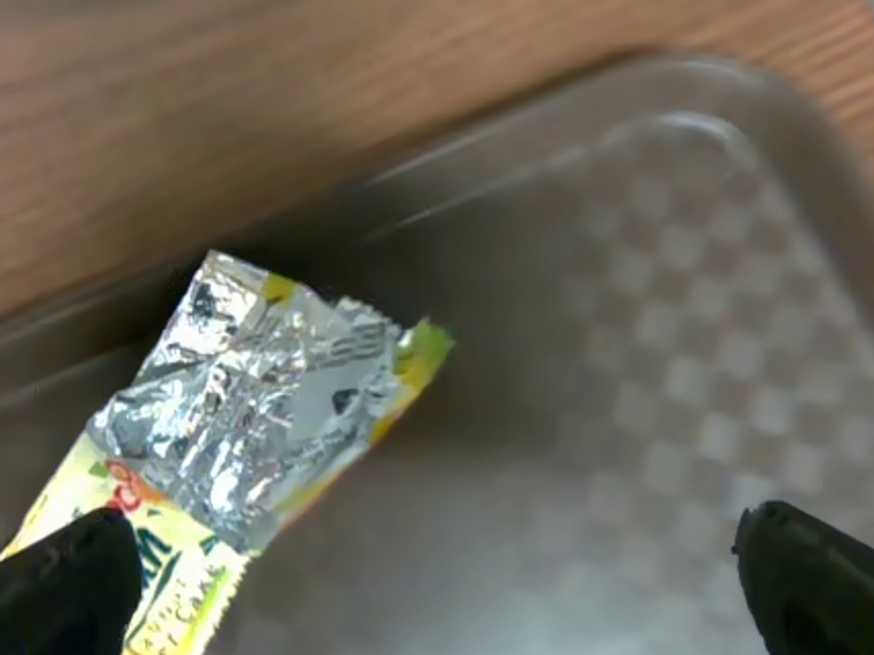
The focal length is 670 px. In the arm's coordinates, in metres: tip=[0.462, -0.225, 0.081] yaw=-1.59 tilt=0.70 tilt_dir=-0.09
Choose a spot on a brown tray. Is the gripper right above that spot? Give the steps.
Brown tray: at (709, 365)
Going straight down, the gripper lands at: (410, 508)
Error right in the image ≈ 0.084 m
Error up in the image ≈ 0.040 m
Image right, in the arm's axes = (cos(yaw), sin(yaw)) = (cos(-1.59), sin(-1.59)) = (-0.019, -1.000)
Image up, in the arm's axes = (-sin(yaw), cos(yaw)) = (1.000, -0.019)
Move = error right × image right + error up × image up = 0.084 × (-0.019, -1.000) + 0.040 × (1.000, -0.019) = (0.038, -0.085) m
Target = tip + move = (0.462, -0.225) + (0.038, -0.085) = (0.500, -0.310) m
Length of the move = √(0.038² + (-0.085)²) = 0.093 m
Lined up (within 0.02 m)? 0.093 ≥ 0.02, so no
